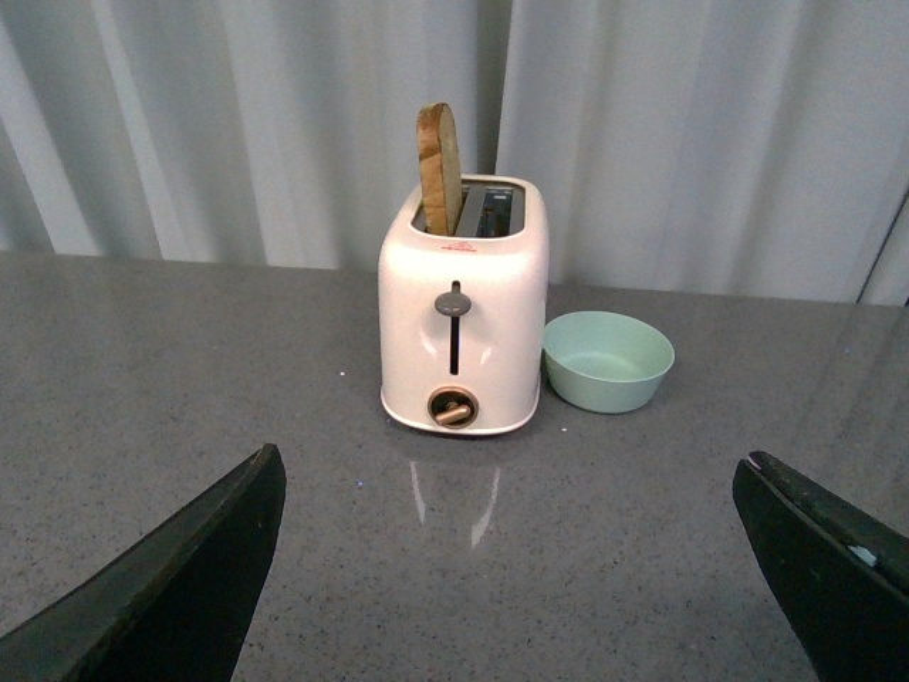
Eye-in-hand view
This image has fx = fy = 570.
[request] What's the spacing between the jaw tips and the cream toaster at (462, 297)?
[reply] 27.8cm
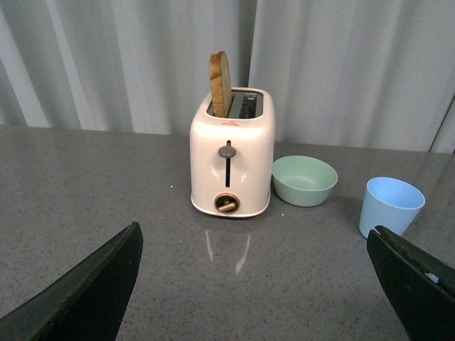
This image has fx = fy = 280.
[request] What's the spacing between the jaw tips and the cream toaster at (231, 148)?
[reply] 28.0cm
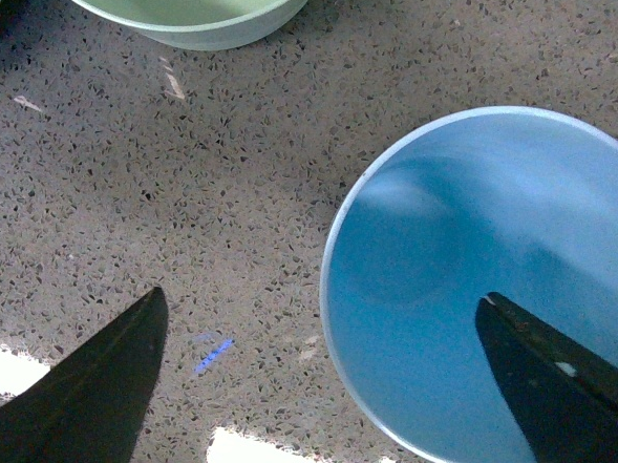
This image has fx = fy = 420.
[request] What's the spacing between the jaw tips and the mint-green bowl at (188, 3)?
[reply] 13.6cm
